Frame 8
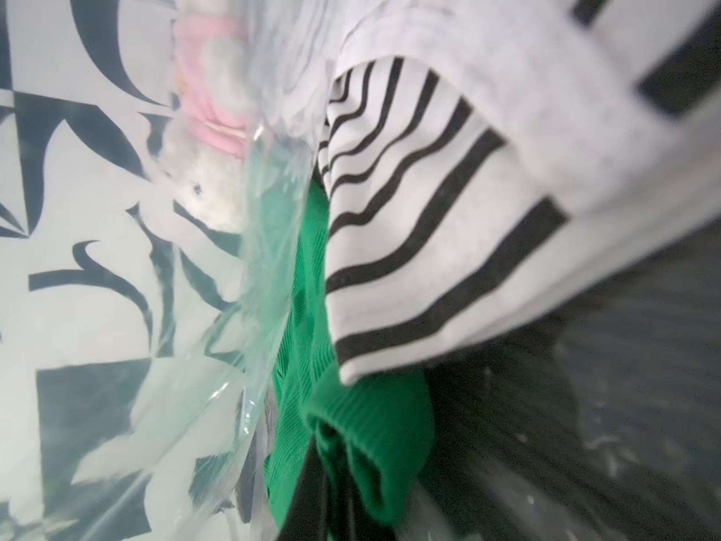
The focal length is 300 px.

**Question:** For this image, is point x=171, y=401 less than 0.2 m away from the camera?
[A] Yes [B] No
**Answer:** [B]

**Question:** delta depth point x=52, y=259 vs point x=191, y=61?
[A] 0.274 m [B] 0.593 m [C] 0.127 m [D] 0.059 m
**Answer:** [C]

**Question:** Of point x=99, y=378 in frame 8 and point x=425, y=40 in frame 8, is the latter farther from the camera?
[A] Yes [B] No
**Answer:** [B]

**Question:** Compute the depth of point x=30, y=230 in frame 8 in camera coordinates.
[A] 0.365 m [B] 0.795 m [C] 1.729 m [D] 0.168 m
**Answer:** [A]

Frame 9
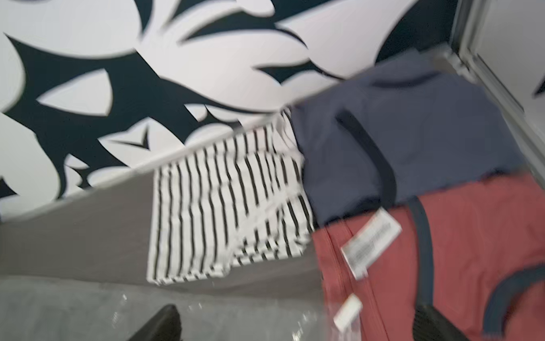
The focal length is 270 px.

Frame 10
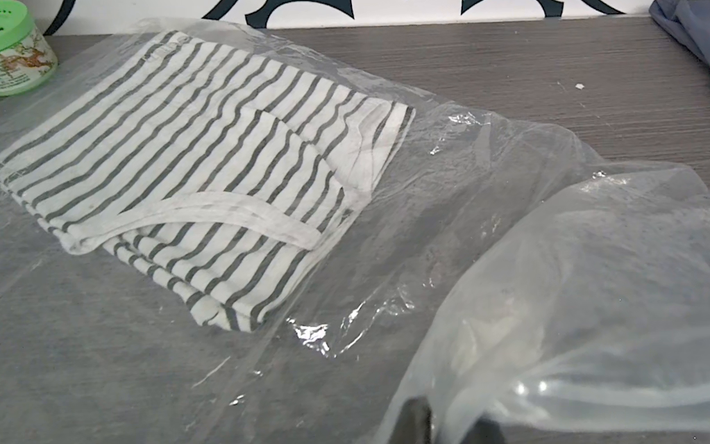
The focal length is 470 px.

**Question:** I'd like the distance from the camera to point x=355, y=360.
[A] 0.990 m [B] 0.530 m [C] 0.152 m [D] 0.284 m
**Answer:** [D]

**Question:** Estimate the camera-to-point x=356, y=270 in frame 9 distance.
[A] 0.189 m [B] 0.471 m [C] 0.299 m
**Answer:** [C]

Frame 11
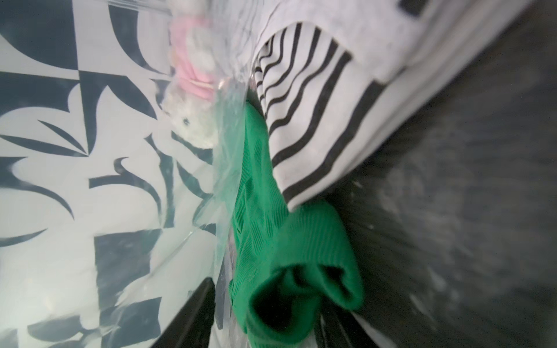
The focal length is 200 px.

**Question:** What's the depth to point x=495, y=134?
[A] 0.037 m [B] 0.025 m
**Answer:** [A]

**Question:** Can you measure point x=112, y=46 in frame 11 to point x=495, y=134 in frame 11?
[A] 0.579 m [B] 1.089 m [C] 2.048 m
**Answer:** [A]

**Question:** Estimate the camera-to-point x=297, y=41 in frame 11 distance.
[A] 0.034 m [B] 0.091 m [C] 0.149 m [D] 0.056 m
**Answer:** [B]

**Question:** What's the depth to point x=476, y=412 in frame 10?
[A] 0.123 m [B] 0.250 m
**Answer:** [B]

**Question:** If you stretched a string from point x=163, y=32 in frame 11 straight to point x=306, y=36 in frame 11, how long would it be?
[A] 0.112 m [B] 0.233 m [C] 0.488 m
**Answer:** [C]

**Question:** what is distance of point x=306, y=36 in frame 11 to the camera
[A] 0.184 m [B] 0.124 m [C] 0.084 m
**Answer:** [C]

